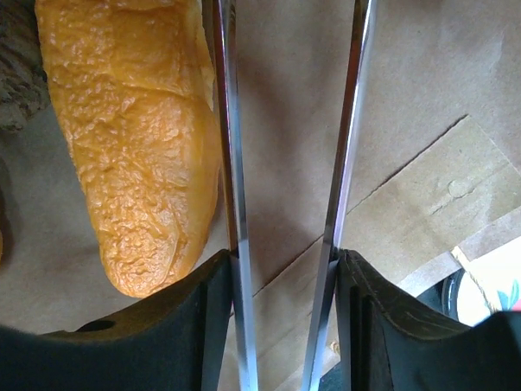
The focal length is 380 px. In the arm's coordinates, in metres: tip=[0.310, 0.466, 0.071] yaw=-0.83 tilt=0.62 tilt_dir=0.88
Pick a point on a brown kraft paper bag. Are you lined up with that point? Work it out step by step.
Brown kraft paper bag: pixel (457, 70)
Going straight down, the gripper lands at: (296, 221)
Offset right in the image ~ 0.074 m
Offset up in the image ~ 0.073 m
Image right, in the arm's axes = (cos(yaw), sin(yaw)) = (cos(-0.83), sin(-0.83)) = (0.675, -0.738)
Image up, in the arm's axes = (-sin(yaw), cos(yaw)) = (0.738, 0.675)
Move = offset right * image right + offset up * image up = 0.074 * (0.675, -0.738) + 0.073 * (0.738, 0.675) = (0.104, -0.005) m
Goal = tip + move = (0.310, 0.466) + (0.104, -0.005) = (0.414, 0.461) m
Length of the move = sqrt(0.104**2 + (-0.005)**2) = 0.104 m
Lined up (within 0.02 m)? 0.104 >= 0.02, so no
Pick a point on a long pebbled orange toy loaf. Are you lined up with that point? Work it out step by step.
Long pebbled orange toy loaf: pixel (133, 139)
Going straight down, the gripper lands at: (296, 221)
Offset right in the image ~ -0.058 m
Offset up in the image ~ 0.045 m
Image right, in the arm's axes = (cos(yaw), sin(yaw)) = (cos(-0.83), sin(-0.83)) = (0.675, -0.738)
Image up, in the arm's axes = (-sin(yaw), cos(yaw)) = (0.738, 0.675)
Move = offset right * image right + offset up * image up = -0.058 * (0.675, -0.738) + 0.045 * (0.738, 0.675) = (-0.006, 0.073) m
Goal = tip + move = (0.310, 0.466) + (-0.006, 0.073) = (0.304, 0.539) m
Length of the move = sqrt((-0.006)**2 + 0.073**2) = 0.073 m
Lined up (within 0.02 m)? 0.073 >= 0.02, so no
